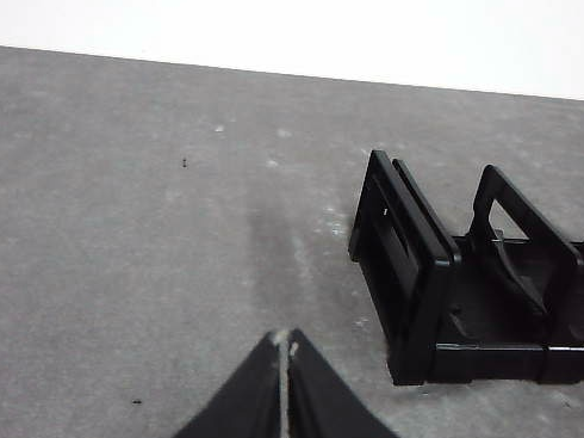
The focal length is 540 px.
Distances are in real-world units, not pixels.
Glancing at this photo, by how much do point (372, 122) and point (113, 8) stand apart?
0.345 m

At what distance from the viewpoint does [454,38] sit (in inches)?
27.97

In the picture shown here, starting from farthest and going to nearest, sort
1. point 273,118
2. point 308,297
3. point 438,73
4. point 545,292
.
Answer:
point 438,73 > point 273,118 > point 308,297 > point 545,292

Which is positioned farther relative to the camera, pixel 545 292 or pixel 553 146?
pixel 553 146

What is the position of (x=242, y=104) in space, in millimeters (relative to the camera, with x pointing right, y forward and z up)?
(-55, 603, 128)

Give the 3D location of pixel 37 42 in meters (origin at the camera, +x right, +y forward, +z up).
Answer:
(-0.318, 0.674, 0.220)

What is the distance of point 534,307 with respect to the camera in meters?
0.308

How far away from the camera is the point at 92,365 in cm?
26.6

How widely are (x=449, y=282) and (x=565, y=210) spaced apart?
0.290m

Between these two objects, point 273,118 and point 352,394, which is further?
point 273,118

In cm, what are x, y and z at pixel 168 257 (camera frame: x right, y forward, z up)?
(-8.0, 34.8, -2.5)

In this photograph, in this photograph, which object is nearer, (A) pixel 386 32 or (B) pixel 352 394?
(B) pixel 352 394

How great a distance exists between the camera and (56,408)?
24.3 centimetres

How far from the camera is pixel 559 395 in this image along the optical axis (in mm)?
289

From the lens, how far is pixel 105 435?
0.235 metres

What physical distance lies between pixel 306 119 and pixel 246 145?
0.103 m

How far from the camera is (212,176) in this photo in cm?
45.2

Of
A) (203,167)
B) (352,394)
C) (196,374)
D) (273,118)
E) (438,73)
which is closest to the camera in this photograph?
(352,394)

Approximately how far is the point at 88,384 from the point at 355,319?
0.490 ft

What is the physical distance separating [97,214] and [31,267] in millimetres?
68

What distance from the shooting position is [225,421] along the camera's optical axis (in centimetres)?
8.4

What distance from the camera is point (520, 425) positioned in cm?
26.9

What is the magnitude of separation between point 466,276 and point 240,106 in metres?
0.336
